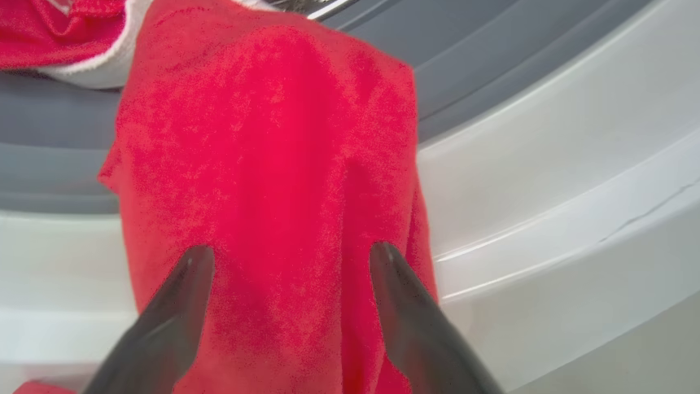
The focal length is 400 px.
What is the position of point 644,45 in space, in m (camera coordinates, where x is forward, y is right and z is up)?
(0.134, 0.089, 0.046)

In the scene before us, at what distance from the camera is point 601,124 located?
149 millimetres

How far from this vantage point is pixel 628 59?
136 millimetres

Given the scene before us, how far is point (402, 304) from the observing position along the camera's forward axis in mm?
85

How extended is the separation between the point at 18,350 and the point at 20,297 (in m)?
0.03

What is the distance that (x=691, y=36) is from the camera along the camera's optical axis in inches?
5.21

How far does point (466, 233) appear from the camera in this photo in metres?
0.17

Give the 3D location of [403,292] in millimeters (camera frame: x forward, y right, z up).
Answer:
(88, 12, -21)

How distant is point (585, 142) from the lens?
152mm

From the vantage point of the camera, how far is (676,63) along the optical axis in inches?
5.37

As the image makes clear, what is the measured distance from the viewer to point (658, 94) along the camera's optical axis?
14.3cm

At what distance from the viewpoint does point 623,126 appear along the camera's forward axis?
150mm

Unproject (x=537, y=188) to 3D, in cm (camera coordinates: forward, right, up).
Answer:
(16.2, 7.1, 0.3)
